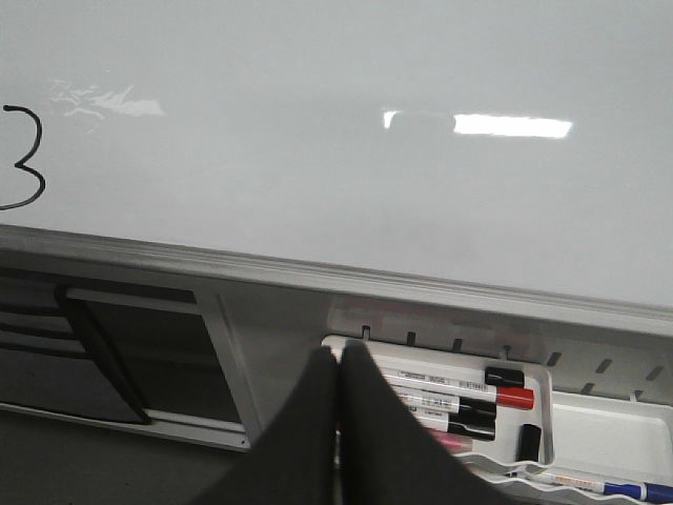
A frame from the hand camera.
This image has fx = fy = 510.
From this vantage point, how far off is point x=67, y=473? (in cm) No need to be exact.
Roughly 107 centimeters

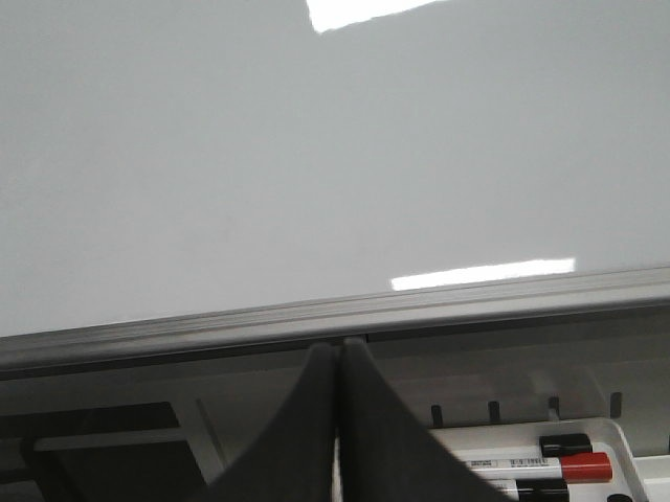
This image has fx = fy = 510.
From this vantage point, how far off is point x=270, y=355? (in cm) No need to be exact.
Roughly 31 centimeters

